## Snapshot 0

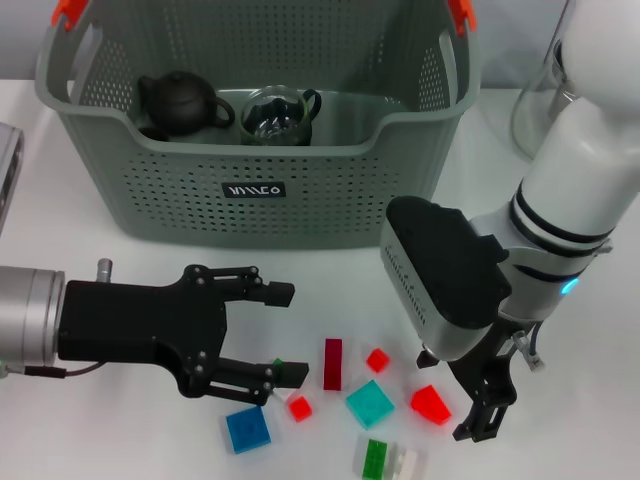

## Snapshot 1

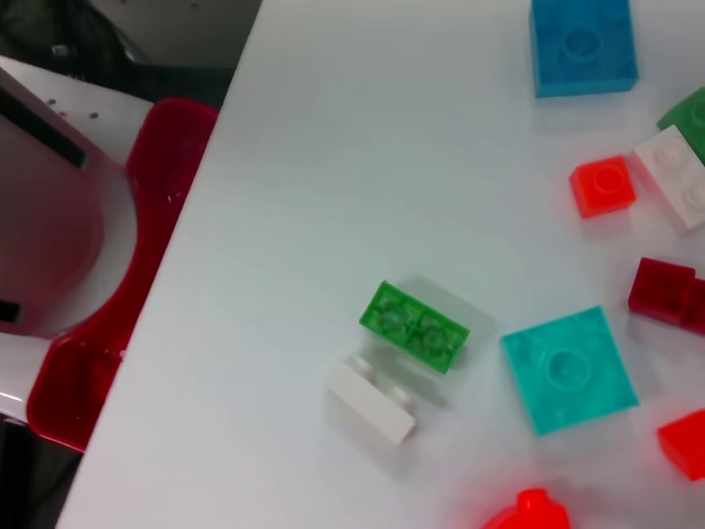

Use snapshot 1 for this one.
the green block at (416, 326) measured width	0.6 inches.
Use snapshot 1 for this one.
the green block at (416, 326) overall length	1.2 inches.
